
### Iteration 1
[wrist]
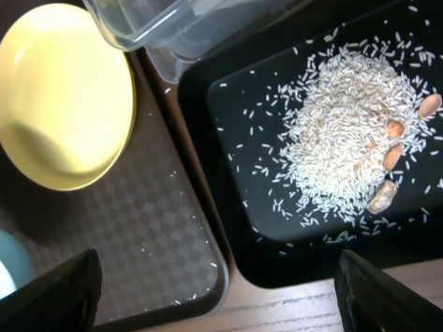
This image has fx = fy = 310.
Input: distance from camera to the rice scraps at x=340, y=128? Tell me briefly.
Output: Roughly 24.0cm from the viewpoint.
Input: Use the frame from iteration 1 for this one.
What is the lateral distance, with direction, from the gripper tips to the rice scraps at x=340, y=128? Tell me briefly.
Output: Roughly 9.9cm to the right.

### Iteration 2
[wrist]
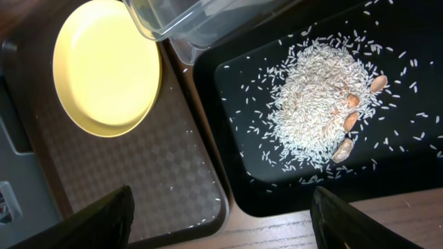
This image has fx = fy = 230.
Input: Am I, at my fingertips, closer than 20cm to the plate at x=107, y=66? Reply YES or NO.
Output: NO
